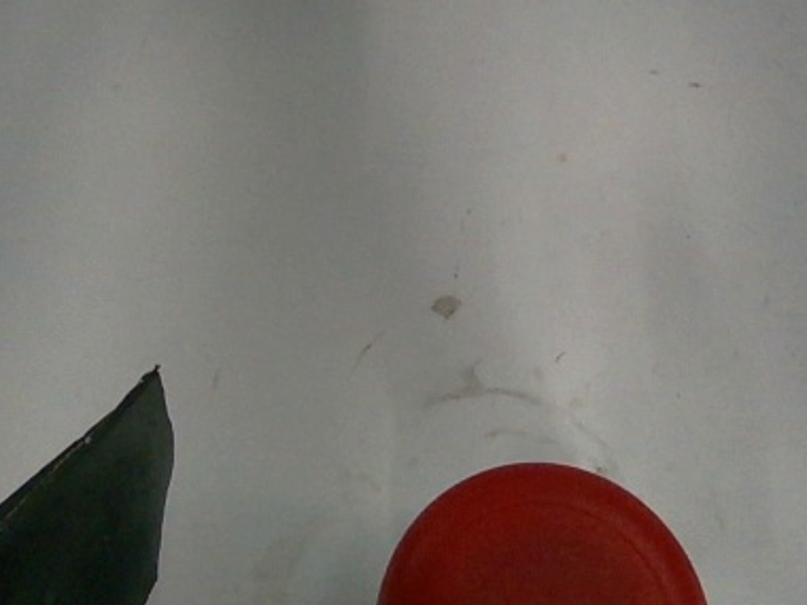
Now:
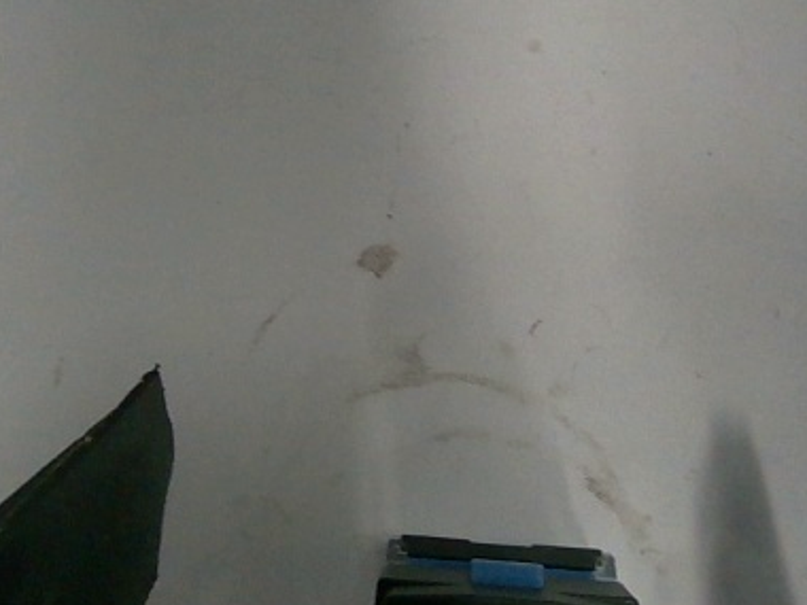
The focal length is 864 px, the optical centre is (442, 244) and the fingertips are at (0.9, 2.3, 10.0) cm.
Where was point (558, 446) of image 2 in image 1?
[575, 443]
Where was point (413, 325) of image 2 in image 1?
[471, 353]
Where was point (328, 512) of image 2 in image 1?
[406, 486]
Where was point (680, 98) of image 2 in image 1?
[668, 197]
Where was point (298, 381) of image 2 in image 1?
[387, 390]
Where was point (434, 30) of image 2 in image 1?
[489, 144]
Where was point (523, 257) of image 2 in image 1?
[552, 308]
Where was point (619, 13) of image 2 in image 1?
[623, 135]
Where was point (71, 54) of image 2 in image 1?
[226, 156]
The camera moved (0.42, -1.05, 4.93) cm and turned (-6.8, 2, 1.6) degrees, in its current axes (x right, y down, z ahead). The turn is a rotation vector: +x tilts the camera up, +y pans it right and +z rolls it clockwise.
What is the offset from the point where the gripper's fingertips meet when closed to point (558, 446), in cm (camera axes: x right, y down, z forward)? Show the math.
Match in image 1: (575, 443)
Lens distortion: small
Corrected for the turn = (575, 443) rotated by (6.8, -2, -1.6) degrees = (546, 333)
Disparity in y = 333 - 446 = -113 px
Pixels from centre = 333 - 244 = 89 px
Depth = (focal length * move down - pixels from centre * move ahead) / disparity = (864 * (-1.05) - 89 * 4.93) / (-113) = (-907.2 - 438.77) / (-113) = -1345.97 / (-113) = 11.9 cm
Right of the camera = (x - centre x) * depth / focal length = (558 - 442) * 11.9 / 864 = 1.6 cm
Down from the camera = (y - centre y) * depth / focal length = (446 - 244) * 11.9 / 864 = 2.8 cm
From the fingertips = (right, down, depth) - fingertips = (1.6, 2.8, 11.9) - (0.9, 2.3, 10.0) = (0.7, 0.5, 1.9) cm
Between the fingers? maybe
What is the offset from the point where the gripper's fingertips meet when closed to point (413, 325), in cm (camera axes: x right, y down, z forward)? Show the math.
Match in image 1: (471, 353)
Lens distortion: small
Corrected for the turn = (471, 353) rotated by (6.8, -2, -1.6) degrees = (442, 249)
Disparity in y = 249 - 325 = -76 px
Pixels from centre = 249 - 244 = 5 px
Depth = (focal length * move down - pixels from centre * move ahead) / disparity = (864 * (-1.05) - 5 * 4.93) / (-76) = (-907.2 - 24.65) / (-76) = -931.85 / (-76) = 12.3 cm
Right of the camera = (x - centre x) * depth / focal length = (413 - 442) * 12.3 / 864 = -0.4 cm
Down from the camera = (y - centre y) * depth / focal length = (325 - 244) * 12.3 / 864 = 1.2 cm
From the fingertips = (right, down, depth) - fingertips = (-0.4, 1.2, 12.3) - (0.9, 2.3, 10.0) = (-1.3, -1.1, 2.3) cm
Between the fingers? no
